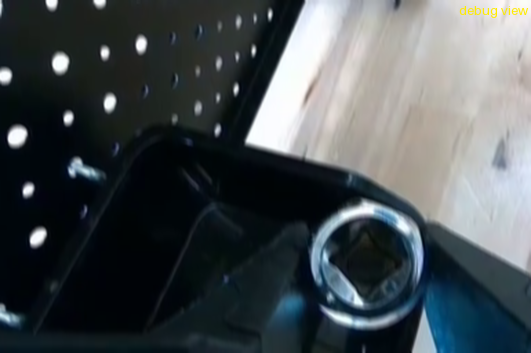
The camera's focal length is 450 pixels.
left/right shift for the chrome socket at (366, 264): left by 0.2cm
